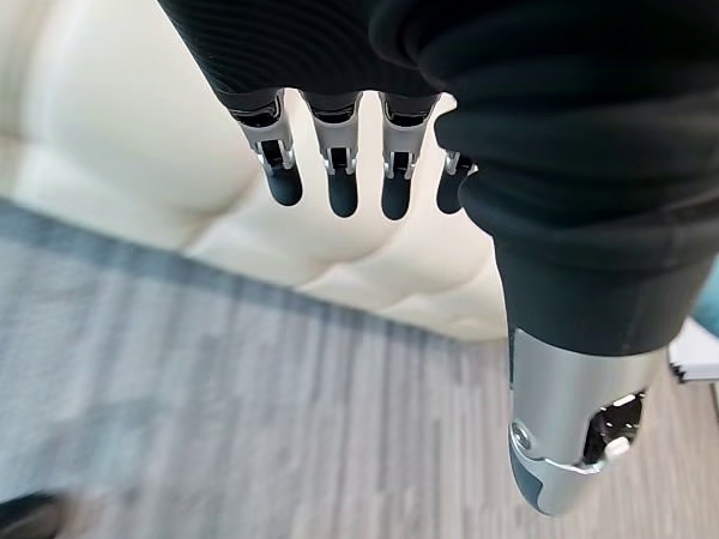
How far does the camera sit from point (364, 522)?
80.8 cm.
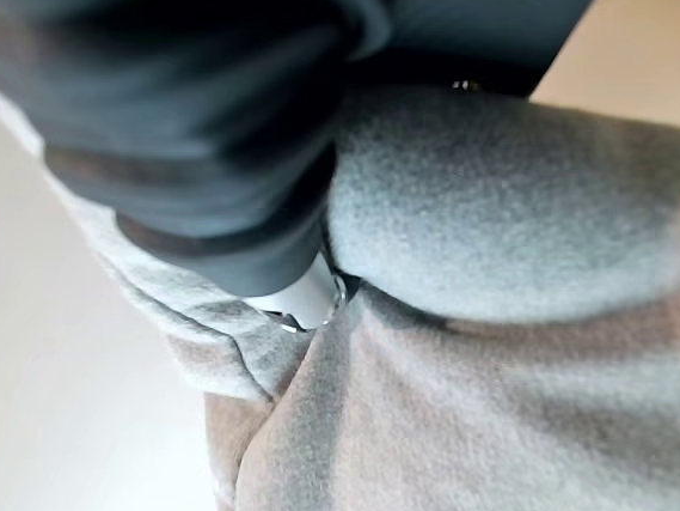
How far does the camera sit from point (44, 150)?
6.1 cm.
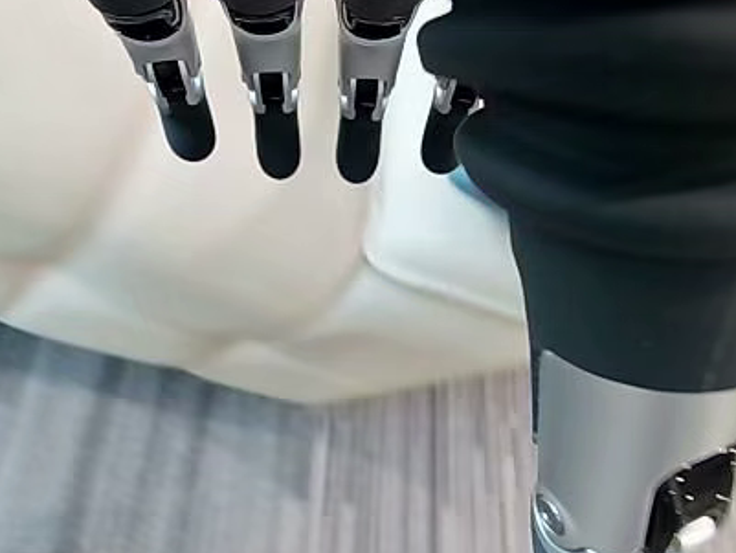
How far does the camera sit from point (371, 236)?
42.2 cm.
